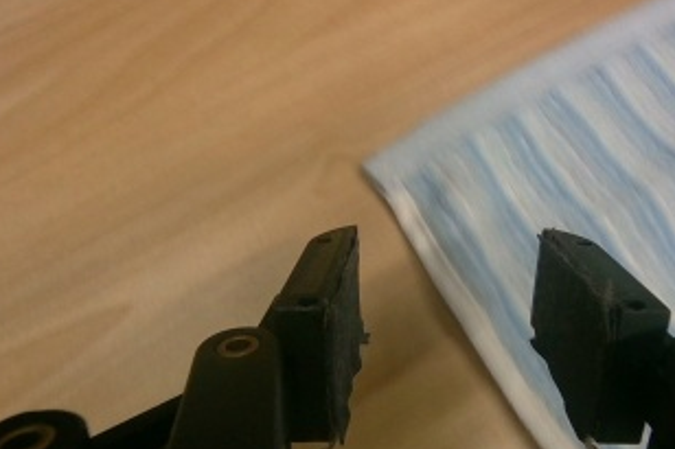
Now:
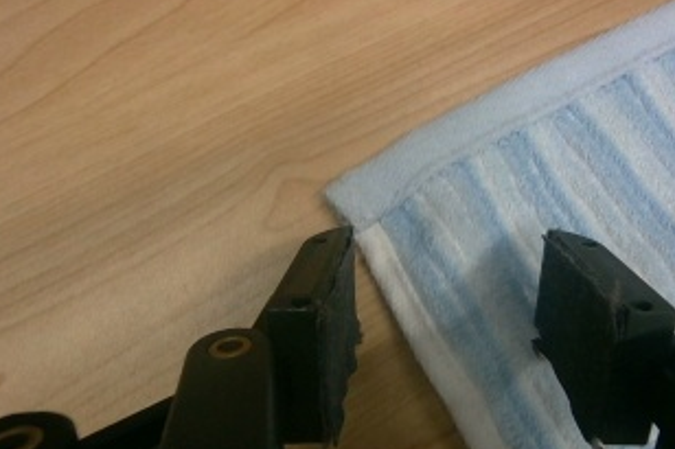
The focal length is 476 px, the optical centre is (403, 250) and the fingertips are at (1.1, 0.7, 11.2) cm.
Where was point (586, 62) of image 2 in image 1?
[563, 56]
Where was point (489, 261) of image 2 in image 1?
[492, 217]
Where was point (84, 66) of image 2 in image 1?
[172, 73]
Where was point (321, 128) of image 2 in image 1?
[357, 116]
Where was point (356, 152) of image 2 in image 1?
[386, 134]
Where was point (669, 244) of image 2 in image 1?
[632, 198]
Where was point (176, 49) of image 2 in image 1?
[242, 57]
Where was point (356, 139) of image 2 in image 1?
[385, 123]
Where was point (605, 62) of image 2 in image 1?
[579, 55]
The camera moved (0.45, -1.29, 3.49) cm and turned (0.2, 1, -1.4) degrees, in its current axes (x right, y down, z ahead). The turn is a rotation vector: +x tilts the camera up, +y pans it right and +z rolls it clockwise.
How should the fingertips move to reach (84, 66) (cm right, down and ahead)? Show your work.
In image 1: (172, 73)
Lens distortion: small
Corrected for the turn = (172, 73) rotated by (-0.2, -1, 1.4) degrees = (166, 68)
Parallax in x = 166 − 84 = 82 px
Pixels from centre = 166 − 403 = -237 px
Depth = (focal length × move right − pixels from centre × move ahead) ÷ parallax = (476 × 0.45 − (-237) × 3.49) ÷ 82 = (214.2 − (-827.13)) ÷ 82 = 1041.33 ÷ 82 = 12.7 cm
Right of the camera = (x − centre x) × depth ÷ focal length = (84 − 403) × 12.7 ÷ 476 = -8.5 cm
Down from the camera = (y − centre y) × depth ÷ focal length = (66 − 250) × 12.7 ÷ 476 = -4.9 cm
From the fingertips = (right, down, depth) − fingertips = (-8.5, -4.9, 12.7) − (1.1, 0.7, 11.2) = (-9.6, -5.6, 1.5) cm
Is that point where the fingertips would close? no
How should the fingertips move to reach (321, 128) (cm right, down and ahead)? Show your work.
In image 1: (357, 116)
Lens distortion: small
Corrected for the turn = (357, 116) rotated by (-0.2, -1, 1.4) degrees = (352, 116)
Parallax in x = 352 − 321 = 31 px
Pixels from centre = 352 − 403 = -51 px
Depth = (focal length × move right − pixels from centre × move ahead) ÷ parallax = (476 × 0.45 − (-51) × 3.49) ÷ 31 = (214.2 − (-177.99)) ÷ 31 = 392.19 ÷ 31 = 12.7 cm
Right of the camera = (x − centre x) × depth ÷ focal length = (321 − 403) × 12.7 ÷ 476 = -2.2 cm
Down from the camera = (y − centre y) × depth ÷ focal length = (128 − 250) × 12.7 ÷ 476 = -3.3 cm
From the fingertips = (right, down, depth) − fingertips = (-2.2, -3.3, 12.7) − (1.1, 0.7, 11.2) = (-3.3, -4.0, 1.5) cm
Is that point where the fingertips would close? no
